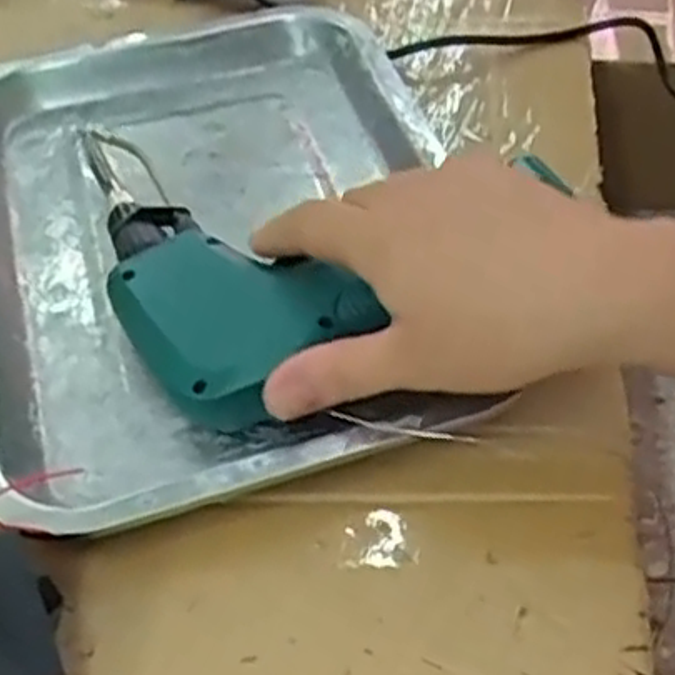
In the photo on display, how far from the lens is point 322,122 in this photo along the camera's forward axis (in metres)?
0.52

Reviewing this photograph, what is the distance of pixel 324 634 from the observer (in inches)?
12.17

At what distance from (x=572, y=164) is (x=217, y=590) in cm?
36.2

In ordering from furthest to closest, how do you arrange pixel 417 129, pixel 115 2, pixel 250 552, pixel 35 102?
pixel 115 2 → pixel 35 102 → pixel 417 129 → pixel 250 552

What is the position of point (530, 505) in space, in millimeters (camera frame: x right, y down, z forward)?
(67, 58, 335)

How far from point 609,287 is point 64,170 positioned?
11.70 inches

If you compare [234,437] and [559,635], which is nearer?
[559,635]

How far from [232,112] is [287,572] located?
28.6cm

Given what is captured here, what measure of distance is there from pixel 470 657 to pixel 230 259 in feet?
0.61

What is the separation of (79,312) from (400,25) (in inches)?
10.87

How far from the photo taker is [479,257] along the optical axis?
12.45 inches

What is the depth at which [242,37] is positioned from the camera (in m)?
0.56

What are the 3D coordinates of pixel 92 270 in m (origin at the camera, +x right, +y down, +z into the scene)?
(-0.101, -0.026, 0.447)

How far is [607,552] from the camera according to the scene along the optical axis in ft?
1.03

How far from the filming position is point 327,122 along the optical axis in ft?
1.72

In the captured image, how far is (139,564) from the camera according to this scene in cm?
33.9

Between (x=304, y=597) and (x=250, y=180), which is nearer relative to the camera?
(x=304, y=597)

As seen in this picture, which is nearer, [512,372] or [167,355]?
[512,372]

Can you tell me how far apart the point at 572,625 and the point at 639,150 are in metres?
1.44

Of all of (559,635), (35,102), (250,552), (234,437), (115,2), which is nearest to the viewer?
(559,635)

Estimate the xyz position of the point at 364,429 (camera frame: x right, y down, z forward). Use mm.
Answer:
(9, 32, 344)

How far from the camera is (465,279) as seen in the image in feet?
1.04

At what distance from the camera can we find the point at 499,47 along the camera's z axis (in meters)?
0.55
